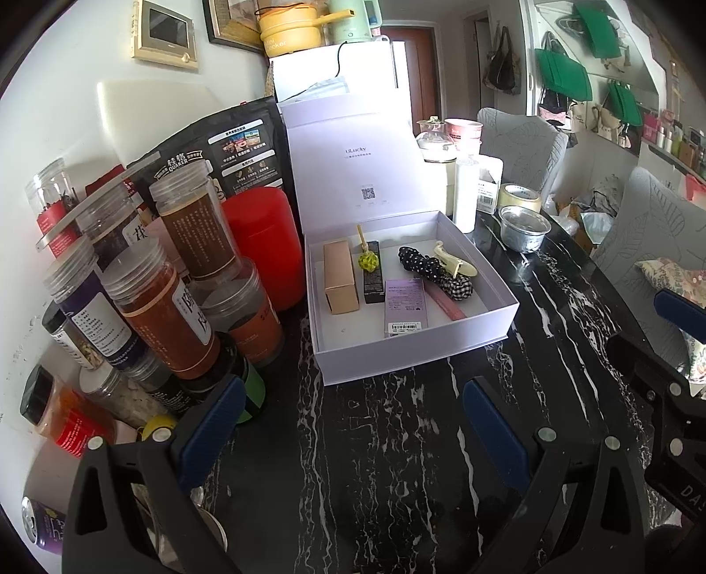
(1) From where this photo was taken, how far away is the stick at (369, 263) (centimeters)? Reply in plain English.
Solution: About 35.6cm.
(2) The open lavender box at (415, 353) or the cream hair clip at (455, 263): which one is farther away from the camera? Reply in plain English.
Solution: The cream hair clip sits farther back.
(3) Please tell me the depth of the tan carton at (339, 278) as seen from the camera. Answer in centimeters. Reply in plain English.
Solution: Estimated at 32.7cm.
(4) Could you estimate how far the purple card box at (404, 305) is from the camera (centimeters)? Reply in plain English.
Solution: It's 32.2cm away.
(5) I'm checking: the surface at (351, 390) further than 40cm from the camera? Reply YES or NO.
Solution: NO
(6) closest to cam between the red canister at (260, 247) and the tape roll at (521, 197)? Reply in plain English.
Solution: The red canister is closer to the camera.
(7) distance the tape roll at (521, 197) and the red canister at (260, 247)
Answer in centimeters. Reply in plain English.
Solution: Just about 53.9cm.
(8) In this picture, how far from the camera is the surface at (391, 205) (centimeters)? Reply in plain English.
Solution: Roughly 40.2cm.
